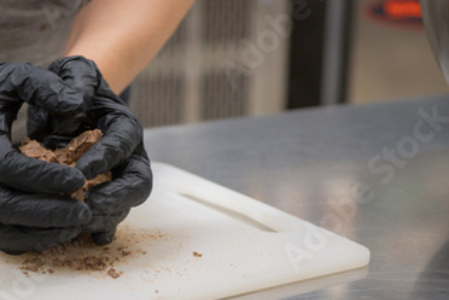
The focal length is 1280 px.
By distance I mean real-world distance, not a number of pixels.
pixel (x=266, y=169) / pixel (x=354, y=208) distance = 0.14 metres
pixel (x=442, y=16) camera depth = 1.06 metres
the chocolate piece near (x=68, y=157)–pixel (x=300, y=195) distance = 0.27 metres
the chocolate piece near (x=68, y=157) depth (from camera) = 1.04 metres
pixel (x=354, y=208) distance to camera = 1.17 metres
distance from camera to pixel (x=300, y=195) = 1.20 metres
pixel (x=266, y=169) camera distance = 1.28 metres
